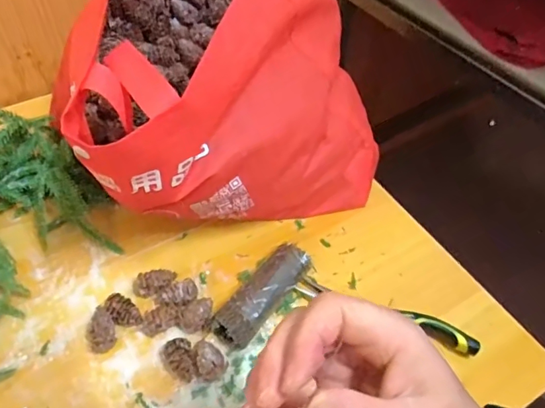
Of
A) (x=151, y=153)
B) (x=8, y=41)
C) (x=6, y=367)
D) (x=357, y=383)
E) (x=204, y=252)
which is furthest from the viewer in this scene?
(x=8, y=41)

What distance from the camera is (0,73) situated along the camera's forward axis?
1.988 feet

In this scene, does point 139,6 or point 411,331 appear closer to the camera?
point 411,331

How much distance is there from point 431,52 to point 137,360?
22.70 inches

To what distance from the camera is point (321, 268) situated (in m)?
0.473

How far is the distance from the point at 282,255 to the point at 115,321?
158 millimetres

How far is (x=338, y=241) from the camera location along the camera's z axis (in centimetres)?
49.5

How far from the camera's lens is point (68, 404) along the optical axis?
384 mm

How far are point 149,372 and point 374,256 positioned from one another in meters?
0.236

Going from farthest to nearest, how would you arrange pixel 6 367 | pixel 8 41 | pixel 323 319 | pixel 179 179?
pixel 8 41, pixel 6 367, pixel 179 179, pixel 323 319

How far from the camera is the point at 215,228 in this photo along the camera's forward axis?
50.6 centimetres

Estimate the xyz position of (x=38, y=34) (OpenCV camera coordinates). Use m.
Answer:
(-0.288, -0.210, 0.597)

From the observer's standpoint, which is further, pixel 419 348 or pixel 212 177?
pixel 212 177

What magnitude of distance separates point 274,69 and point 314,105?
0.056 m

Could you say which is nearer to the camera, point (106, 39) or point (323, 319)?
point (323, 319)

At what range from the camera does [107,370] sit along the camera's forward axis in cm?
40.1

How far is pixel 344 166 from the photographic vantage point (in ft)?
1.634

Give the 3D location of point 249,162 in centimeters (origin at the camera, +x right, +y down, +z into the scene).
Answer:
(-2.0, -3.6, 42.1)

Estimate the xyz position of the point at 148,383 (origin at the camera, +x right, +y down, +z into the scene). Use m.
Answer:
(-0.101, 0.146, 0.395)

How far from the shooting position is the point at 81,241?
1.599 ft

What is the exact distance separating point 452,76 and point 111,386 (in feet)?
1.947

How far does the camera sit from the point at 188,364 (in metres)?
0.390

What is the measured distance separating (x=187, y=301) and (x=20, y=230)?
20.5 cm
